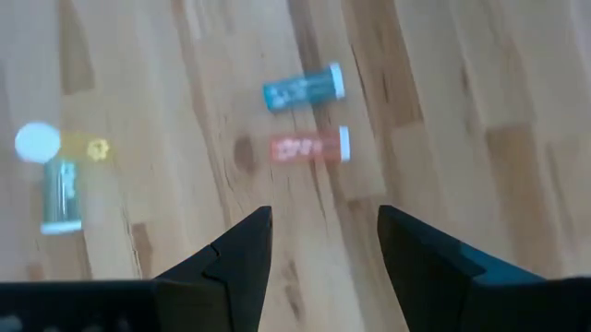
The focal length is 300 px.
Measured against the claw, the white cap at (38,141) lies left.
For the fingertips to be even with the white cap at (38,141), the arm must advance 9.9 cm.
